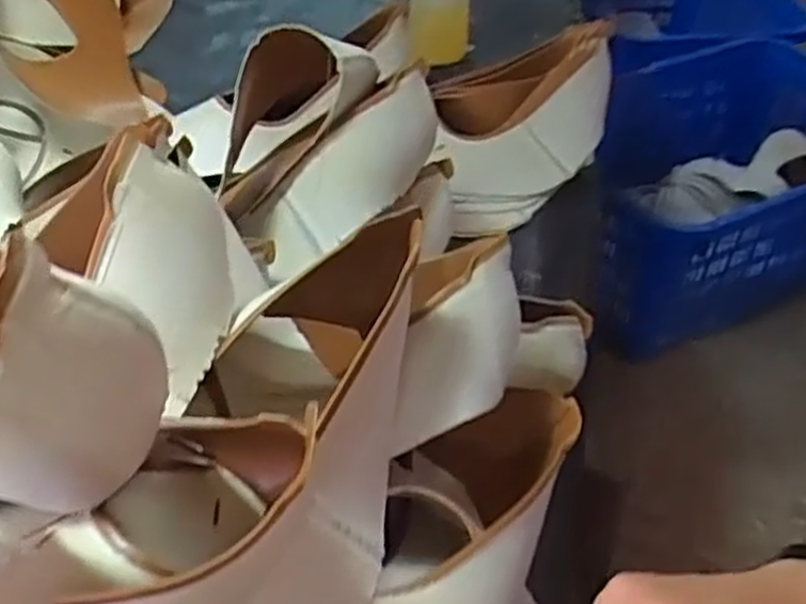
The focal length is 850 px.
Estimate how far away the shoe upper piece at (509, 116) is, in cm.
70.8
